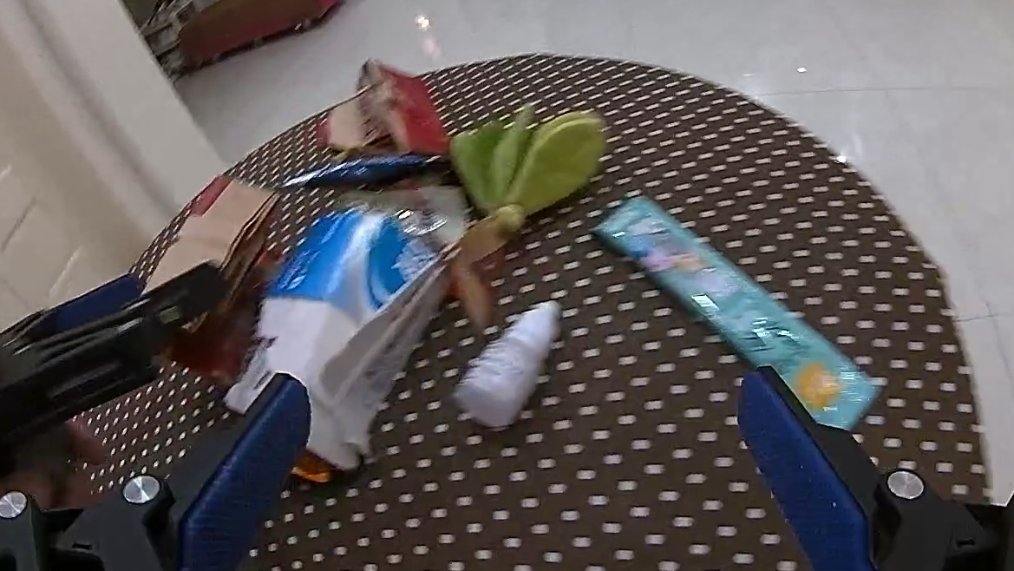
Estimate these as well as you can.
The estimated width of the small white bottle at (513, 354) is 2.3 cm.
The estimated distance from the small white bottle at (513, 354) to the long teal wrapper at (739, 302) is 9.3 cm.
From where the picture was taken, the small white bottle at (513, 354) is about 20.0 cm away.
